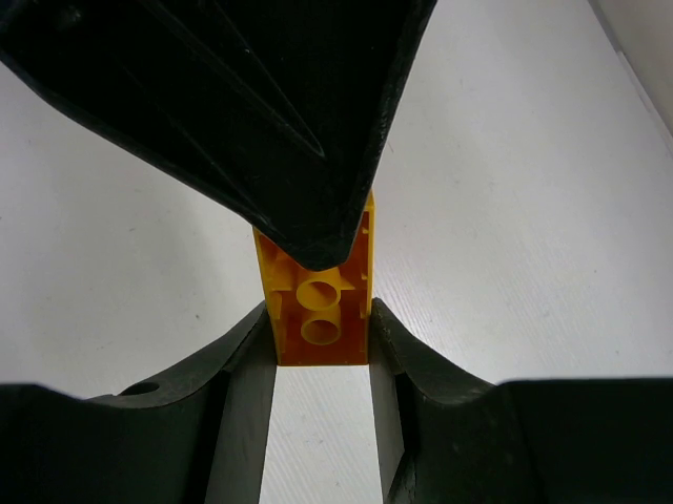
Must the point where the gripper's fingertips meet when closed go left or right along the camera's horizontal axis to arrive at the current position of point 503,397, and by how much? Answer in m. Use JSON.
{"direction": "right", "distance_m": 0.019}

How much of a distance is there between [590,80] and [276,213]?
44.6cm

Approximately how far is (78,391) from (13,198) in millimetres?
152

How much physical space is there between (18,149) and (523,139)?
427 millimetres

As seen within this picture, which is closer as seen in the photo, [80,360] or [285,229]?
[285,229]

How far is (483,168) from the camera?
1.239ft

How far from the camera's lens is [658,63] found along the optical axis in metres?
0.415

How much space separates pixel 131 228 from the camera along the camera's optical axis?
1.052 feet

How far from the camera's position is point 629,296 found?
1.263 feet

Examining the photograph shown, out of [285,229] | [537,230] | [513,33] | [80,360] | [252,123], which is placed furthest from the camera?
[513,33]

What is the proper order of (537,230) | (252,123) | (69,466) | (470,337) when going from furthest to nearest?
(537,230) > (470,337) > (252,123) > (69,466)

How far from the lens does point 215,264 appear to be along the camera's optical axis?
32.7 centimetres

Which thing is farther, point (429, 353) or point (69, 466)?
point (429, 353)

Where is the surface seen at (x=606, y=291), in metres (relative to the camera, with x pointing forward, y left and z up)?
(0.382, -0.248, -0.034)

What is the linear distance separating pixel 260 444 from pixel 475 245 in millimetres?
299

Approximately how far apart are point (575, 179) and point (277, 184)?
0.392m

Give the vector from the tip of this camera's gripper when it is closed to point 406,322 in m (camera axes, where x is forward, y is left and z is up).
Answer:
(0.198, -0.062, -0.037)

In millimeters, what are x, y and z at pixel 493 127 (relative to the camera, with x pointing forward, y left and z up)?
(385, -144, 119)

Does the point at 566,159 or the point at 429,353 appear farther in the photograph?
the point at 566,159

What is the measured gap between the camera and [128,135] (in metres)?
0.069

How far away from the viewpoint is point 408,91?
0.376 meters

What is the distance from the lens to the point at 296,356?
0.140 m

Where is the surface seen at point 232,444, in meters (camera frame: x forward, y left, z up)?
(0.082, 0.021, -0.038)

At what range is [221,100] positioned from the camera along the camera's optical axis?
72 mm

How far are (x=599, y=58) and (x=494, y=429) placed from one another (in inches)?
19.82

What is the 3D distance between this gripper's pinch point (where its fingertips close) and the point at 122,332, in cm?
22.8

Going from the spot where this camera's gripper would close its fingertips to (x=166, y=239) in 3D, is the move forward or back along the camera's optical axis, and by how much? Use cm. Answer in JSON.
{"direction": "forward", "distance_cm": 17.5}
